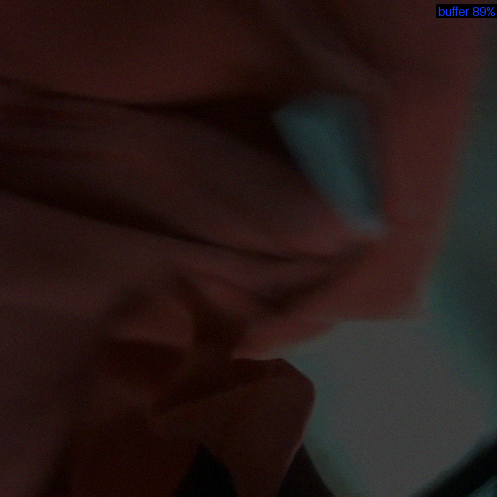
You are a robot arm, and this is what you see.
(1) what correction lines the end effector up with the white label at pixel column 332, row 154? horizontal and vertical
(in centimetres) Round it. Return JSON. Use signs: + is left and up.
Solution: {"left_cm": -3, "up_cm": 3}
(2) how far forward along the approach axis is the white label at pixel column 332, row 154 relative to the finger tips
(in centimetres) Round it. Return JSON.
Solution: {"result_cm": 9}
